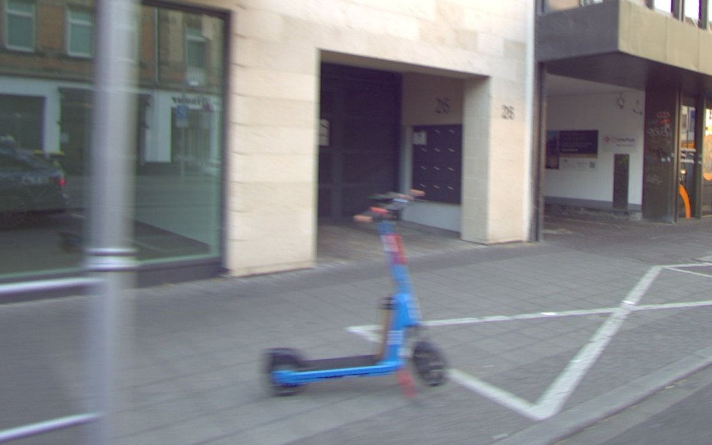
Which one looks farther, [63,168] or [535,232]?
[63,168]

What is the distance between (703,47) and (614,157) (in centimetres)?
442

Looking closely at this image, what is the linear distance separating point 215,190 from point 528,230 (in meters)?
5.50

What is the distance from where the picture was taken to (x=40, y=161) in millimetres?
11785

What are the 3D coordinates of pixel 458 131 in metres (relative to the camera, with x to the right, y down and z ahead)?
(1.82, -1.56, 10.37)

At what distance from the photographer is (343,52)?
7.55 m

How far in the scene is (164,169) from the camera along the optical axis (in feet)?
30.6

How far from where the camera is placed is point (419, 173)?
11.2 meters

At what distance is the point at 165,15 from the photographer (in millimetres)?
7894

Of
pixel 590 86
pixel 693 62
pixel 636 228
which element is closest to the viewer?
pixel 693 62

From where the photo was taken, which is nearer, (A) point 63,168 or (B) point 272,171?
(B) point 272,171

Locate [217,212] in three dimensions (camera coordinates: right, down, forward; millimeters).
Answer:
(-1545, -126, 6786)

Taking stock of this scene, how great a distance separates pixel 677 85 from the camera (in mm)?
12564

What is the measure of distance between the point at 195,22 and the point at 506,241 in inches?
222

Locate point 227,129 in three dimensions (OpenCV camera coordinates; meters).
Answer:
(-1.42, -1.00, 6.62)

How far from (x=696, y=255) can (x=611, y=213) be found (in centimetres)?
519

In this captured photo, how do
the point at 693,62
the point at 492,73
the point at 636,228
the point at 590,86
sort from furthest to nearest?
the point at 590,86, the point at 636,228, the point at 693,62, the point at 492,73

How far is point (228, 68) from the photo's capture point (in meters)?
6.52

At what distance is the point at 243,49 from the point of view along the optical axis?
650 centimetres

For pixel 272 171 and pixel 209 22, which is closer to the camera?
pixel 209 22

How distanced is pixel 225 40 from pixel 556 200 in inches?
438

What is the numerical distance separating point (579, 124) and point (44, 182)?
40.1 ft

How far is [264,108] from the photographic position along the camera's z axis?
6714 millimetres
